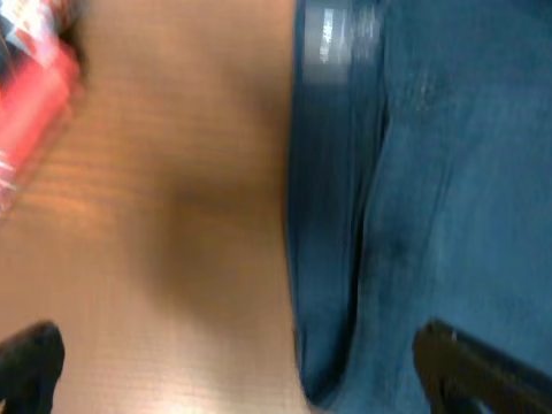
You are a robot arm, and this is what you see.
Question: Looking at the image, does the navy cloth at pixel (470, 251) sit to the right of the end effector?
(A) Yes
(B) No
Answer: (A) Yes

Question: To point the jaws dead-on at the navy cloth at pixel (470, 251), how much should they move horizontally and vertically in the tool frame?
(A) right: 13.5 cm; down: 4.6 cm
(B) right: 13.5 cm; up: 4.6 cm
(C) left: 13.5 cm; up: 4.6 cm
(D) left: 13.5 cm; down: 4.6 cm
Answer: (A) right: 13.5 cm; down: 4.6 cm

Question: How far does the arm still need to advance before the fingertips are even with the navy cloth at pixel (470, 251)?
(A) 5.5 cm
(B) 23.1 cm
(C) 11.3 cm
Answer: (C) 11.3 cm

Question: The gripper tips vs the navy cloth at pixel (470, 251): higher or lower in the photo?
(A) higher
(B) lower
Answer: (B) lower

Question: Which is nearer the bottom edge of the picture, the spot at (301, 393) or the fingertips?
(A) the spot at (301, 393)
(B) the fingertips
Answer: (A) the spot at (301, 393)

